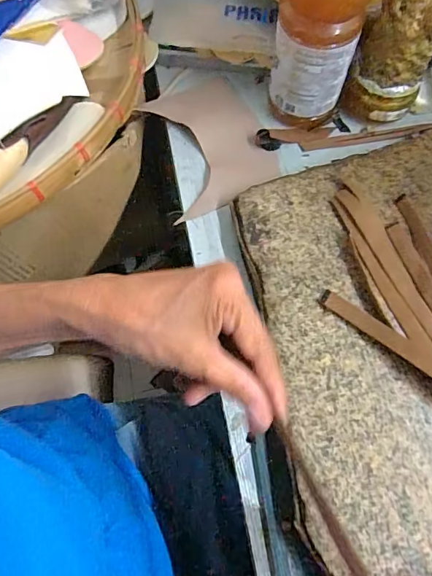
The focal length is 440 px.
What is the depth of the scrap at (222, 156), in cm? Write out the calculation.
Edges: (188, 85), (232, 200)
Real size ≈ 12.4 cm
Size in the image = √((232 − 188)² + (200 − 85)²) = 123 px
Distance = focal length × real size ÷ size in the image = 440 × 12.4 ÷ 123 = 44.4 cm
